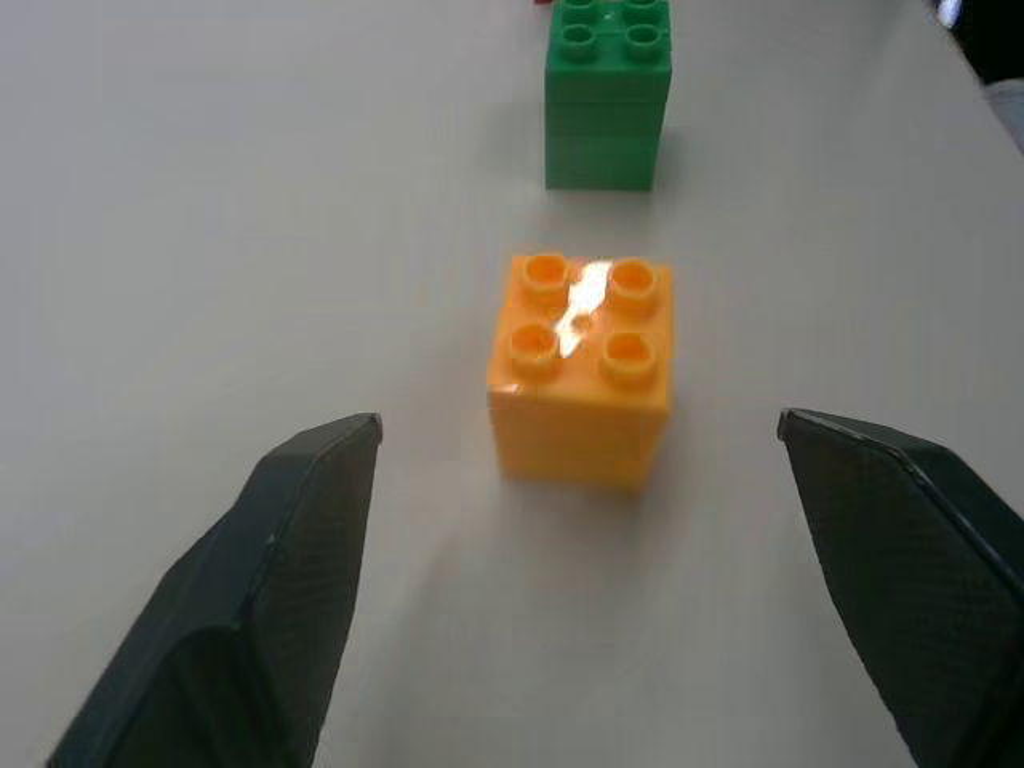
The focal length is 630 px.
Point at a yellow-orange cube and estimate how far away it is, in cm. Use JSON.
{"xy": [581, 356], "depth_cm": 10.7}
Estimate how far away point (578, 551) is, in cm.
12.0
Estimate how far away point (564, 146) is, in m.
0.168
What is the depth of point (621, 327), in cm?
11.0
